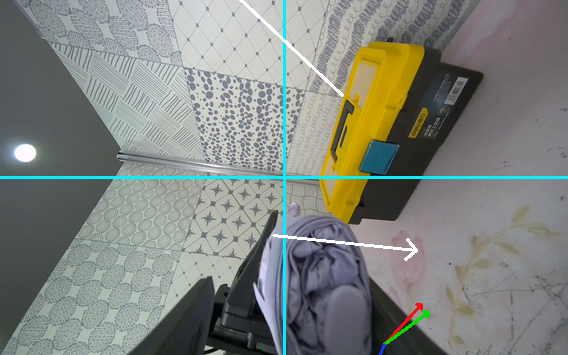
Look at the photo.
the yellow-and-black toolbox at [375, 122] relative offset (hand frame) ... 0.17 m to the right / 0.00 m up / 0.30 m forward
